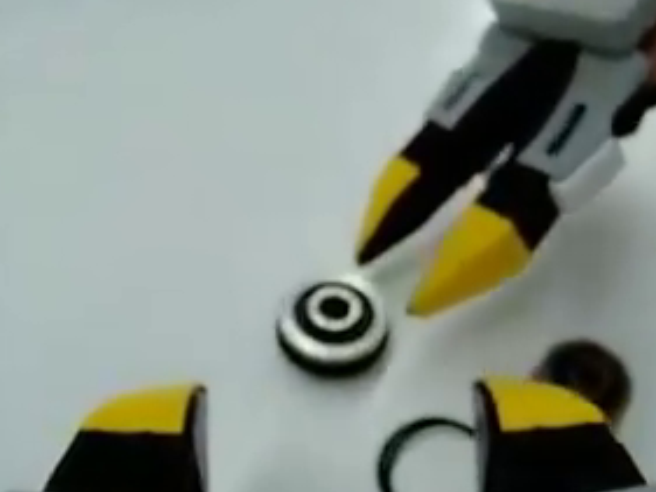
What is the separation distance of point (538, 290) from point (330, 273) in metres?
0.098

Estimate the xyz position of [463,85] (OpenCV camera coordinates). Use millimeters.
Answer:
(62, -71, 210)

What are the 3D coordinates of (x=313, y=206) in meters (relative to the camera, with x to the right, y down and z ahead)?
(-0.007, -0.020, 0.255)

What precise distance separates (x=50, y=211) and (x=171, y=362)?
0.120m

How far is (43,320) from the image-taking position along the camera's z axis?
194mm

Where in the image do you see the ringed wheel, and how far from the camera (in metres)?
[335, 320], 0.185 metres

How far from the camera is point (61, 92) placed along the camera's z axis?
0.325 meters

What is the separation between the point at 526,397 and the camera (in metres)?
0.097

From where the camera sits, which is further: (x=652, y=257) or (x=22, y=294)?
(x=652, y=257)

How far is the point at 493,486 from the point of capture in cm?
8.1

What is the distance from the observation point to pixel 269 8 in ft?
1.488

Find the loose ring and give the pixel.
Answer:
(435, 474)

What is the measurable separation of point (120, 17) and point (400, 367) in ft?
1.422

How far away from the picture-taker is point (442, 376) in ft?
0.626

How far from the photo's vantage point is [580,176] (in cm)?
16.0

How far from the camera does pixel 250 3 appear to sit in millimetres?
459

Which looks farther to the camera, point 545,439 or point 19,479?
point 19,479

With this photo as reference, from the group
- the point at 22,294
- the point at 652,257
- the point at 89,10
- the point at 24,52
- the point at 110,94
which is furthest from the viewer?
the point at 89,10

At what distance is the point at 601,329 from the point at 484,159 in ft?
0.323
